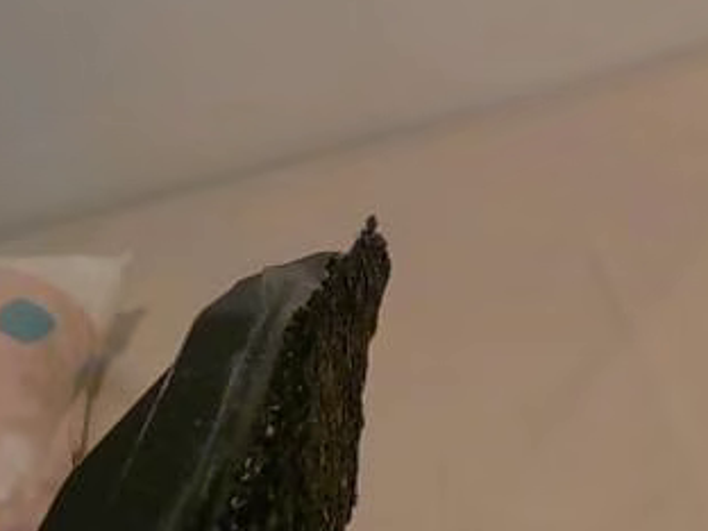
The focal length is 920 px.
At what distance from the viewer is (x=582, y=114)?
83.8 cm

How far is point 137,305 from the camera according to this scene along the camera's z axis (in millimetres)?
793

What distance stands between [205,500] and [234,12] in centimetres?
84.3

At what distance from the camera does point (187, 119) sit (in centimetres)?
91.8

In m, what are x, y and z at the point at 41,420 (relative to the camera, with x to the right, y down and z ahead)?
(-0.187, 0.093, 0.606)

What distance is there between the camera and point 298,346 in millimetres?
80

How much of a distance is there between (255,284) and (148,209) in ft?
2.85

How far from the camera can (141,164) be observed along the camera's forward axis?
944 millimetres

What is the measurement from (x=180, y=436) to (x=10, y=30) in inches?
35.03

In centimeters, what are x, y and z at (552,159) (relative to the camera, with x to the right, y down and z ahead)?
(17.4, -9.2, 79.4)

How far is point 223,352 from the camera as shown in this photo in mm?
78

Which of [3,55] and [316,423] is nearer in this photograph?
[316,423]

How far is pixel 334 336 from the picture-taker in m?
0.09

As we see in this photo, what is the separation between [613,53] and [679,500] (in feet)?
1.73

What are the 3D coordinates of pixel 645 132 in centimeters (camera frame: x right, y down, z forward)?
(25.6, -11.6, 78.5)

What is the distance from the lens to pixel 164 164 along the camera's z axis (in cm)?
94.4

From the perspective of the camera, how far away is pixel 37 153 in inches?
36.84

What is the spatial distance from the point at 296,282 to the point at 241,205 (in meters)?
0.80

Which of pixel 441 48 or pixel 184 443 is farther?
pixel 441 48

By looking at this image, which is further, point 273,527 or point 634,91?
point 634,91
